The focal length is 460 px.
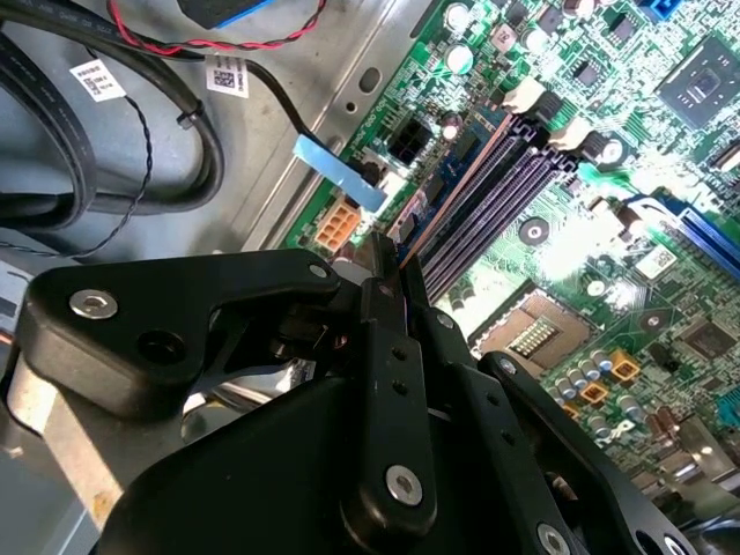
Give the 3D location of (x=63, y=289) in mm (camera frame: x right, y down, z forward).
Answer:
(-46, 2, 67)

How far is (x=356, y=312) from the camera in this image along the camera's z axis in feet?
0.365

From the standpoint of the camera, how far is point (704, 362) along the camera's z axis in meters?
0.215

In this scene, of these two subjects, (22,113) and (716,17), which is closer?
(716,17)

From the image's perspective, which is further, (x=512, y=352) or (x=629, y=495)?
(x=512, y=352)

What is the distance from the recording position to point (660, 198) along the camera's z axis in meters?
0.172

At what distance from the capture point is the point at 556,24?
0.145 m

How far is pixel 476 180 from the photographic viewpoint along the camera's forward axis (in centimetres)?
16.7

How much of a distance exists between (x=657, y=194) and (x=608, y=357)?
7.7 centimetres

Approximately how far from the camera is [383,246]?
0.149m

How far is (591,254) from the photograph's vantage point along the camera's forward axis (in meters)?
0.188

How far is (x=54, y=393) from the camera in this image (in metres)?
0.064

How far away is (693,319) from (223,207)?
21.4 cm

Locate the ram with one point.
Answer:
[457,186]

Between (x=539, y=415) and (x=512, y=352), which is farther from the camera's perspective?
(x=512, y=352)

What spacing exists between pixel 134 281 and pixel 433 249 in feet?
0.408

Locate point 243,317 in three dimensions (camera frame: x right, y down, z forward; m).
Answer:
(-0.025, 0.008, 0.093)

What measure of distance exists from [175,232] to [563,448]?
175mm
